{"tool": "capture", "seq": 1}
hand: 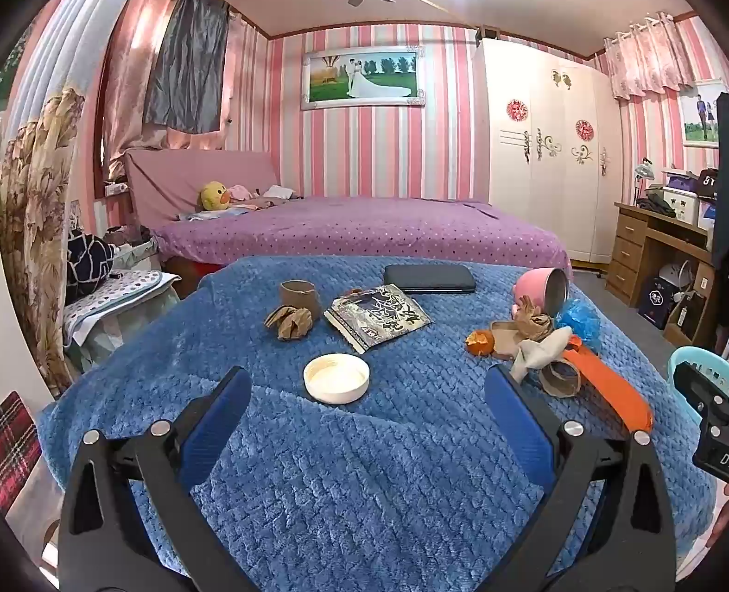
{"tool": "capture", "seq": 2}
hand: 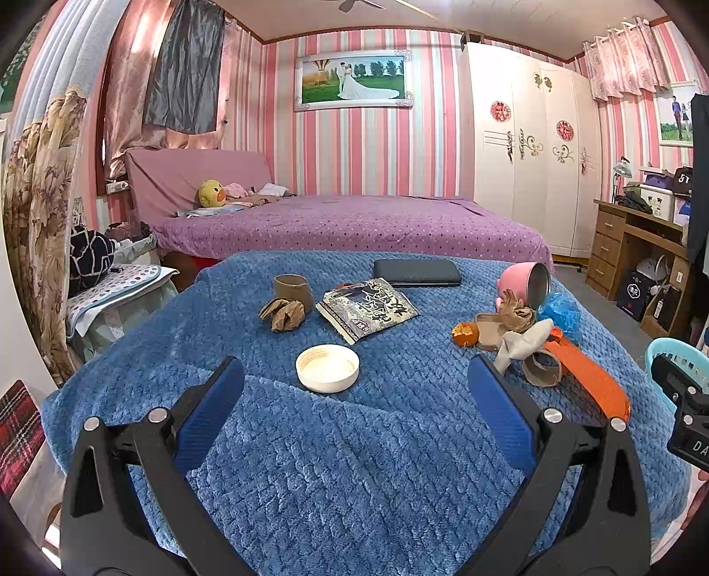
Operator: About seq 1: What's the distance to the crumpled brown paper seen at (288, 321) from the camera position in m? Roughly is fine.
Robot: Around 0.33 m.
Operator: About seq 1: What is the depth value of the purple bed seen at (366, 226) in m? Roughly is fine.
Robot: It's 1.17 m away.
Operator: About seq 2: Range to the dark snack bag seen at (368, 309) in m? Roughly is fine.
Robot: Around 0.36 m.
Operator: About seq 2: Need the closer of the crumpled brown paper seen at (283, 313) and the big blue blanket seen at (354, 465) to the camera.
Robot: Pretty sure it's the big blue blanket.
